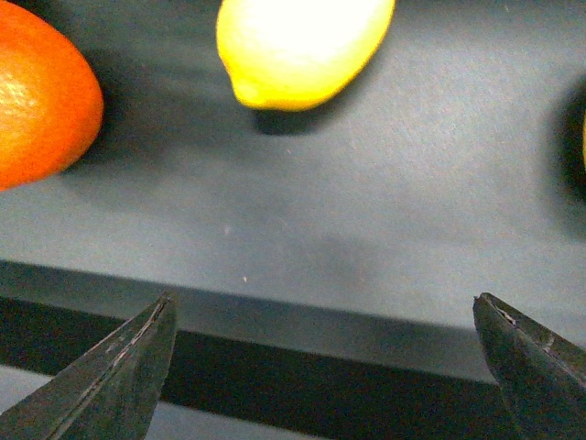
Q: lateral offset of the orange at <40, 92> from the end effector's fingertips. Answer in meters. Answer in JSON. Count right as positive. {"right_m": -0.119}
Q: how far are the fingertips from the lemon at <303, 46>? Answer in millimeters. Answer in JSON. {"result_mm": 102}
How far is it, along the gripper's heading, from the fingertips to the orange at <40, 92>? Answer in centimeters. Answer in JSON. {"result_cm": 9.0}
